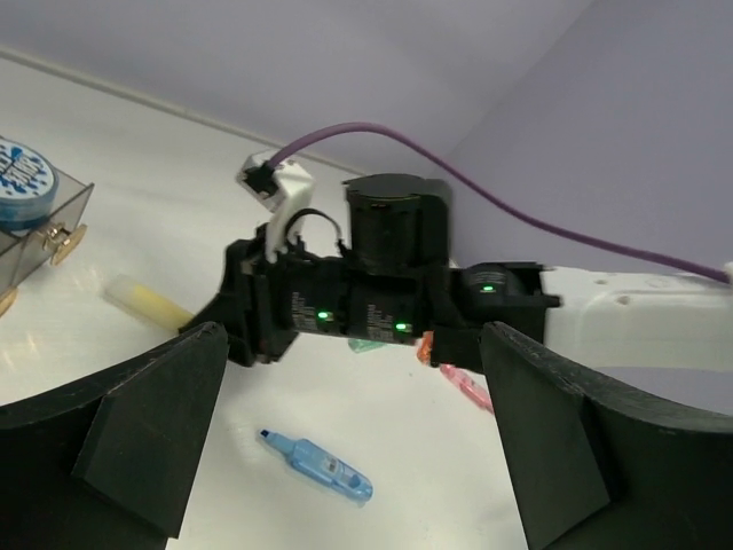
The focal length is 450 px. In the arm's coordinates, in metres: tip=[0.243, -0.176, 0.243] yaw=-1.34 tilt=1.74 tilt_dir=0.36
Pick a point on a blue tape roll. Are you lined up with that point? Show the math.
Blue tape roll: at (29, 178)
Spot straight below the gripper: below the image
Error right in the image ≈ -0.166 m
Error up in the image ≈ 0.178 m
Image right, in the arm's axes = (cos(yaw), sin(yaw)) = (cos(-1.34), sin(-1.34)) = (0.229, -0.973)
Image up, in the arm's axes = (-sin(yaw), cos(yaw)) = (0.973, 0.229)
Move = error right × image right + error up × image up = -0.166 × (0.229, -0.973) + 0.178 × (0.973, 0.229) = (0.135, 0.202) m
Target = tip + move = (0.243, -0.176) + (0.135, 0.202) = (0.378, 0.026) m
Distance to move = √(0.135² + 0.202²) = 0.243 m
Lined up (within 0.02 m)? 0.243 ≥ 0.02, so no
